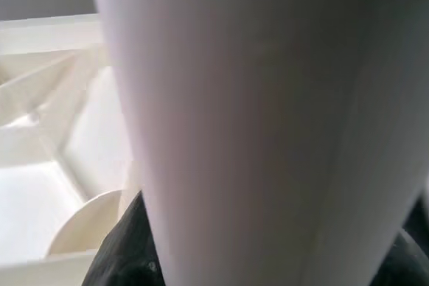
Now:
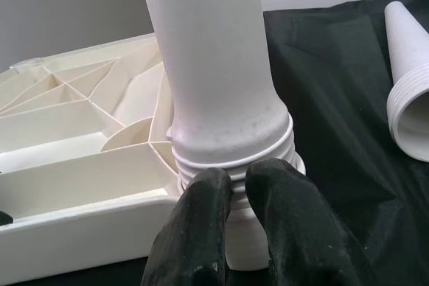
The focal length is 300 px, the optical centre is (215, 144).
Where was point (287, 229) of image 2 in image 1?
on the gripper
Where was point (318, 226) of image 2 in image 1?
on the gripper
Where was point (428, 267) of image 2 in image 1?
out of view
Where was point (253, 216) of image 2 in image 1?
out of view
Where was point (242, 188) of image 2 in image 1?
out of view
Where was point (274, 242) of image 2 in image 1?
on the gripper
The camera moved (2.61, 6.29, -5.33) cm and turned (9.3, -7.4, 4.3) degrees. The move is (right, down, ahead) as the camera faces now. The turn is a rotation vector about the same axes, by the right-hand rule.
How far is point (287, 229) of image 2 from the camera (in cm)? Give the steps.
Match in image 1: it moves with the camera, so can't triangulate
Depth: about 6.4 cm
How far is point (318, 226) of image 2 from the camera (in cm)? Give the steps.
Match in image 1: it moves with the camera, so can't triangulate
Depth: about 6.1 cm
